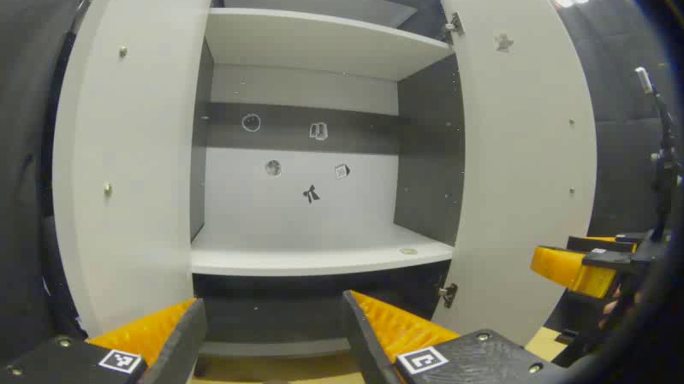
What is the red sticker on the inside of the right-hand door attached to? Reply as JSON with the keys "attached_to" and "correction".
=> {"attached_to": "the right-hand door", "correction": "The sticker is greyish, not red."}
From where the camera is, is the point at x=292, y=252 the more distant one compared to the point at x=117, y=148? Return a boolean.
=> true
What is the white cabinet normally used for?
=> Storing things on its shelves
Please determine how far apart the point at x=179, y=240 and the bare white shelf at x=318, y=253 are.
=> approximately 23.1 cm
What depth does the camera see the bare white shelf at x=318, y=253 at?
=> approximately 44.6 cm
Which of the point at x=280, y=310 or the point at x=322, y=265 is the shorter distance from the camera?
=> the point at x=322, y=265
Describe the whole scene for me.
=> A cabinet with pale doors stands open, showing white shelves and dark side panels. Several small stickers or drawings in black, white and grey are on the back panel. Gripper jaws with orange parts and square black-and-white markers reach in from the bottom, and another device with orange parts is on the right.
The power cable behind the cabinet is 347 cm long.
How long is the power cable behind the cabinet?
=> 347 cm
